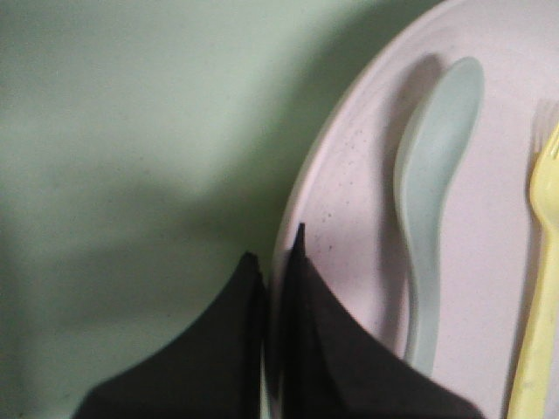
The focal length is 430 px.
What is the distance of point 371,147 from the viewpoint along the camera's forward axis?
0.501ft

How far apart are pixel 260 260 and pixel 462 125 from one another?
9.4 centimetres

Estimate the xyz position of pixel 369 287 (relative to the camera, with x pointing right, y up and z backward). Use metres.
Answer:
(0.033, -0.036, -0.160)

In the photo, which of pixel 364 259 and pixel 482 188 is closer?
pixel 364 259

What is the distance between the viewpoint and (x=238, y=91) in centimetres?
14.2

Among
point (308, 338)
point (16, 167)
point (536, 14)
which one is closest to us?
point (308, 338)

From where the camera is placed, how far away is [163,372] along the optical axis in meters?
0.06

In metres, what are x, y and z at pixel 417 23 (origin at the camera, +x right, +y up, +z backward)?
(0.044, 0.053, -0.138)

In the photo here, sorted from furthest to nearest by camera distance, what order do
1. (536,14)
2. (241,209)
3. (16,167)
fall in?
(536,14) > (241,209) > (16,167)

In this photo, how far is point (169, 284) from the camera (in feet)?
0.43

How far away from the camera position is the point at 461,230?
7.07 inches

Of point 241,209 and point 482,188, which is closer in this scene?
point 241,209

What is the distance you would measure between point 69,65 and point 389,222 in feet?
0.39

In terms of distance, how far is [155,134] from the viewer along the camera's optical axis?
0.13 m

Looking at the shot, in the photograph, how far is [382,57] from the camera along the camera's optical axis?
13.4cm

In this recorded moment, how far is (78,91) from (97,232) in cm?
3.9

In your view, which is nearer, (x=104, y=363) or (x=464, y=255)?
(x=104, y=363)

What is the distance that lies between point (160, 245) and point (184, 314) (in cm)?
2.4

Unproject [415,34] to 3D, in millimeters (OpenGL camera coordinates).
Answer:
(44, 51, -141)

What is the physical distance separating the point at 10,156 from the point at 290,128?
8.5cm

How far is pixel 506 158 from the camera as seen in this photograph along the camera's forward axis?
188mm

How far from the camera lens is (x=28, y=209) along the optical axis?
112 millimetres

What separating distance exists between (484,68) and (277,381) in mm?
142
